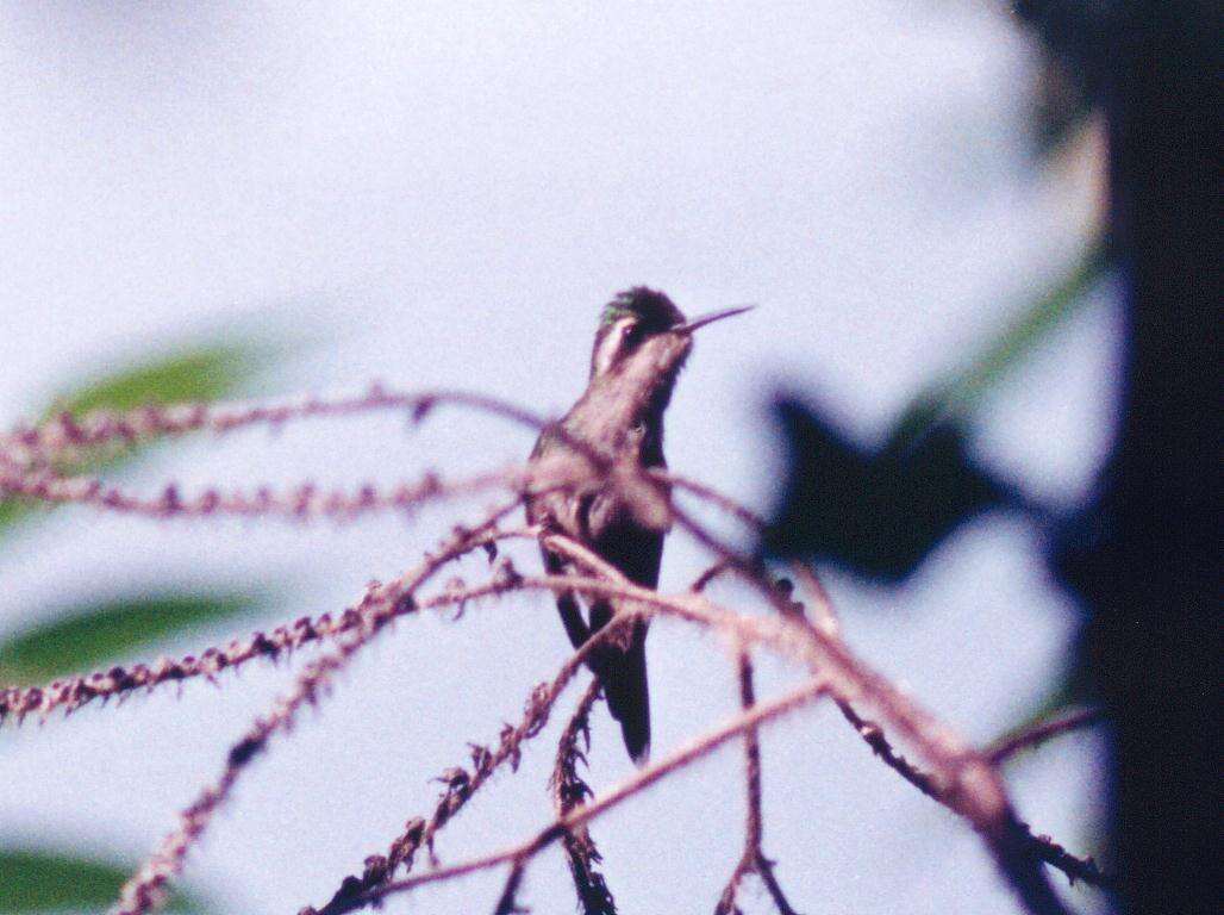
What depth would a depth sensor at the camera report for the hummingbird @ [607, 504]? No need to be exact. about 387mm
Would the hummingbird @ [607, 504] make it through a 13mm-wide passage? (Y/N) N
